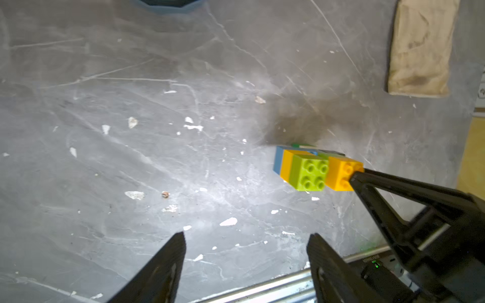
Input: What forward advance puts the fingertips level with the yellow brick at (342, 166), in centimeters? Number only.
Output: 8.9
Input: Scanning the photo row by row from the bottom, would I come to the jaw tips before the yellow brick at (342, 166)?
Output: yes
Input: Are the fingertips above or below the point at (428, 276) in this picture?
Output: above
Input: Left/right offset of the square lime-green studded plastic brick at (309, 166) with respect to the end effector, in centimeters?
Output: 7.0 to the right
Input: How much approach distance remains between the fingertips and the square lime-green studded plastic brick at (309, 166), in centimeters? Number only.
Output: 9.1
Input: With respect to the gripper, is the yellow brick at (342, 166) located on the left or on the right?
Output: right
